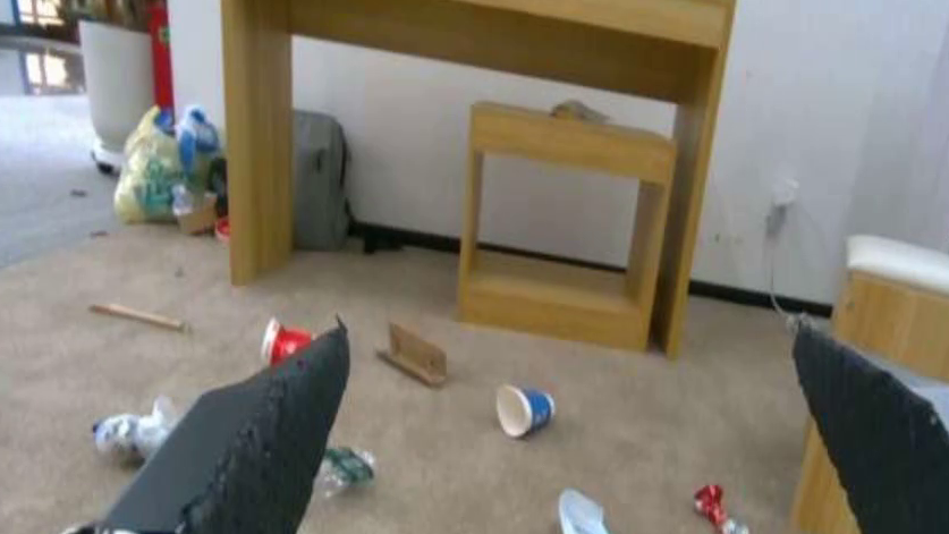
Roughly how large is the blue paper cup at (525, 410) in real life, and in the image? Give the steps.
True span ≈ 12.5 cm
Endpoints: (497, 410), (553, 410)
Apparent span = 553 - 497 = 56 px
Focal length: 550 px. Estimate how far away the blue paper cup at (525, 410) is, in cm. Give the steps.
Distance from the camera = focal length · true span / apparent span = 550 · 12.5 / 56 = 122.8 cm
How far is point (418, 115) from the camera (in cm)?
209.6
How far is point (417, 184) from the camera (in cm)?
215.6
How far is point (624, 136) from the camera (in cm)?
152.2
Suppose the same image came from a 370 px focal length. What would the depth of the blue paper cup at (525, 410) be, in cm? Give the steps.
Distance from the camera = focal length · true span / apparent span = 370 · 12.5 / 56 = 82.6 cm
